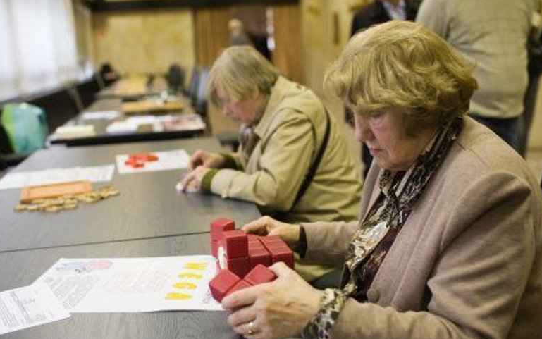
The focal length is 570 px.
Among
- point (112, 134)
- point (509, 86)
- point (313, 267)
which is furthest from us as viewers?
point (112, 134)

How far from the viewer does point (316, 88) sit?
41.8 ft

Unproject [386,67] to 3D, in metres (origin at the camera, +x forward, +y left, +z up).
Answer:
(1.03, -0.21, 0.18)

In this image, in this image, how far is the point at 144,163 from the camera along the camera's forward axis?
2.60 metres

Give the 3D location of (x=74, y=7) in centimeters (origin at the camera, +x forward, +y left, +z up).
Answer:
(1154, 396, 327)

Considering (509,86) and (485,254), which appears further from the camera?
(509,86)

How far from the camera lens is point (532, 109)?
3.57 m

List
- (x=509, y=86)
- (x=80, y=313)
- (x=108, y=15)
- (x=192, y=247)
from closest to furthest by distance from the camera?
(x=80, y=313), (x=192, y=247), (x=509, y=86), (x=108, y=15)

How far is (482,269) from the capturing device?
0.89 meters

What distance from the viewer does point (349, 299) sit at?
37.9 inches

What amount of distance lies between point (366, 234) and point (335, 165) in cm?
87

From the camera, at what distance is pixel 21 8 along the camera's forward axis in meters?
7.58

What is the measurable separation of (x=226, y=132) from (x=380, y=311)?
162 inches

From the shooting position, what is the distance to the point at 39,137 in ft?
15.7

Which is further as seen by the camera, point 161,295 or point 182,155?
point 182,155

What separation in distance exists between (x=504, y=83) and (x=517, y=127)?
31 cm

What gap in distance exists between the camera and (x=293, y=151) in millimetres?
1953

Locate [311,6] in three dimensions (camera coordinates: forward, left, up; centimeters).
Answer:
(1273, -91, 362)

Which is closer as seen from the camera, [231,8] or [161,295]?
[161,295]

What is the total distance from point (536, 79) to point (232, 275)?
2999 mm

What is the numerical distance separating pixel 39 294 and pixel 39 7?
8.31 m

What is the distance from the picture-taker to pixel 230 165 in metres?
2.47

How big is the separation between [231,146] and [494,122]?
7.38 feet
